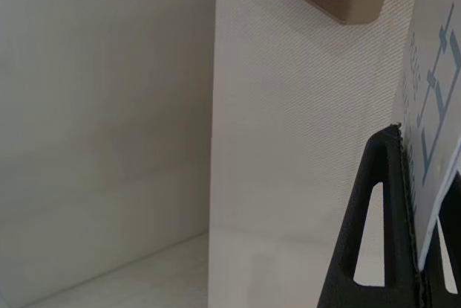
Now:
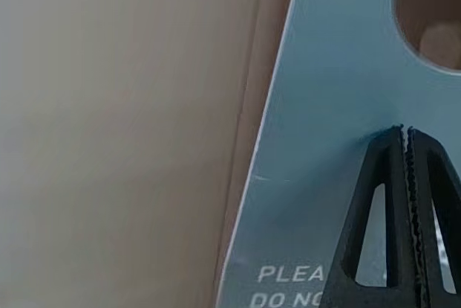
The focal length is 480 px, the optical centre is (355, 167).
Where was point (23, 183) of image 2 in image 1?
out of view
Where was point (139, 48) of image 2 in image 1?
out of view
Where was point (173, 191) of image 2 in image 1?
out of view
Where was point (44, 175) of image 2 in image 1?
out of view
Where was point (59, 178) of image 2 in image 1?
out of view
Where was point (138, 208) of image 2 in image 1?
out of view
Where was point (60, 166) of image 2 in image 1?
out of view
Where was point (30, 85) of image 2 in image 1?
out of view
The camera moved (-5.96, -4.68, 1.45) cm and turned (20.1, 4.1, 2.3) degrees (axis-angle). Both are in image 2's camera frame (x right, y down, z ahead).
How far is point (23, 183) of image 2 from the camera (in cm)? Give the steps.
Same point in image 1: out of view, so can't triangulate
Estimated depth ≈ 48.0 cm
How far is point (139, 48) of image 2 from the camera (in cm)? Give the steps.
Same point in image 1: out of view, so can't triangulate
Estimated depth ≈ 48.5 cm
